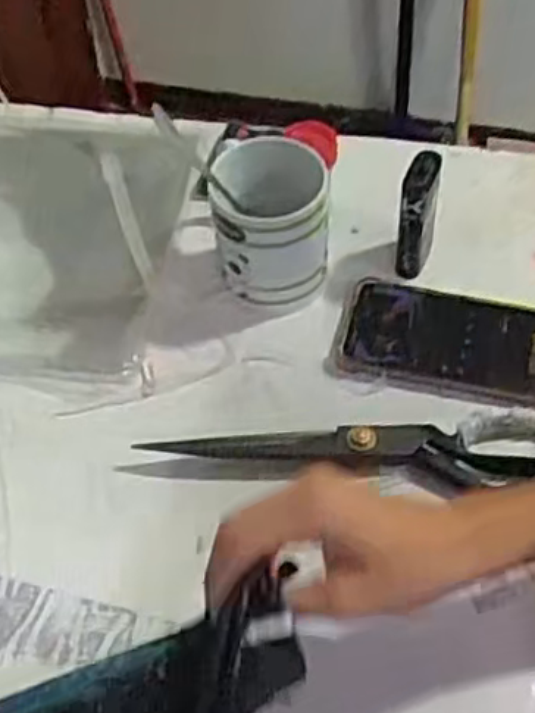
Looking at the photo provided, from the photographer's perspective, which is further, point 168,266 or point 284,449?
point 168,266

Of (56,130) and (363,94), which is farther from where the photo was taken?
(363,94)

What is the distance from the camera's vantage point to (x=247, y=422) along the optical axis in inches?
23.56

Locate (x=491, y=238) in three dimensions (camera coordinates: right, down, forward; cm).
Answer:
(16.9, -8.8, 69.3)

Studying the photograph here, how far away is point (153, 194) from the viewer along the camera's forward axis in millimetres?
785

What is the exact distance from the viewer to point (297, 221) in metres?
0.607

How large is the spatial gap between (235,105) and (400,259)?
1.709 m

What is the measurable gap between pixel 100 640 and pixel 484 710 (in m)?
0.225

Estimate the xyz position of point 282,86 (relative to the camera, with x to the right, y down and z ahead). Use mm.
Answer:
(32, -567, 1968)

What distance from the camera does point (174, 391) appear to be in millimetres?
624

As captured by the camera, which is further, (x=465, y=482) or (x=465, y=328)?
(x=465, y=328)

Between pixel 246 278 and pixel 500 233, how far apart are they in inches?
8.03

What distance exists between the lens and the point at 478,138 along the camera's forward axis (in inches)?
73.44

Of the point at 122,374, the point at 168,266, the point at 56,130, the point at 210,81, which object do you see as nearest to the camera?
the point at 122,374

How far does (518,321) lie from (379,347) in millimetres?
100

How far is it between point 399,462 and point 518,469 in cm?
7.5

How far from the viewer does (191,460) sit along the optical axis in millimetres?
586

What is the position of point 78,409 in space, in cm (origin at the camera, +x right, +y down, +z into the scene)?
(-13.0, 3.7, 62.4)

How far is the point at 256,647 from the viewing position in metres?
0.398

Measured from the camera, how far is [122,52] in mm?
1930

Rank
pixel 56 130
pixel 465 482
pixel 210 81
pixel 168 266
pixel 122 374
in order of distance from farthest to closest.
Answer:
pixel 210 81
pixel 56 130
pixel 168 266
pixel 122 374
pixel 465 482

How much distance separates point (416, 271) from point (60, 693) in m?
0.383

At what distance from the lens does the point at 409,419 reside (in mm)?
586
